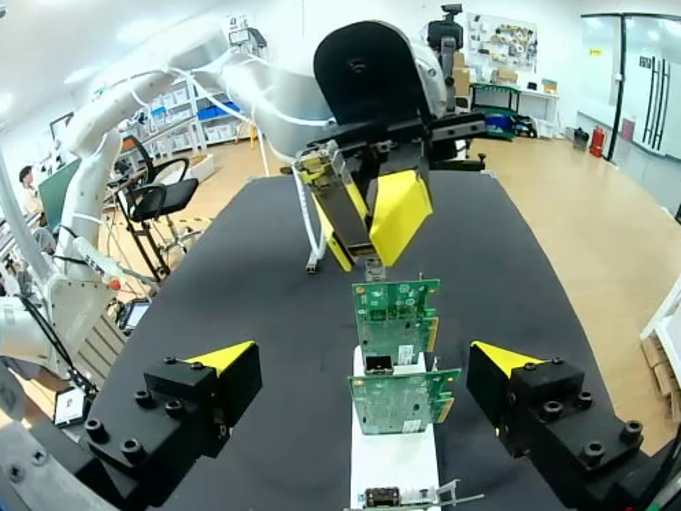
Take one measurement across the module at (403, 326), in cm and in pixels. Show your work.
Actual size ≈ 6.7 cm
Endpoints: (358, 329), (437, 324)
Size in pixels = √((437 - 358)² + (329 - 324)²) = 79 px
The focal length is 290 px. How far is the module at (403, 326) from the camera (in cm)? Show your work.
Distance = focal length × actual size / size in pixels = 290 × 6.7 / 79 = 24.6 cm
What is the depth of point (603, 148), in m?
3.119
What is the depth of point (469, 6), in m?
2.715
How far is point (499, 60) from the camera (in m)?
3.165
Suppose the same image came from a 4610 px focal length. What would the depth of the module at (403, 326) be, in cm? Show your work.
Distance = focal length × actual size / size in pixels = 4610 × 6.7 / 79 = 391.0 cm
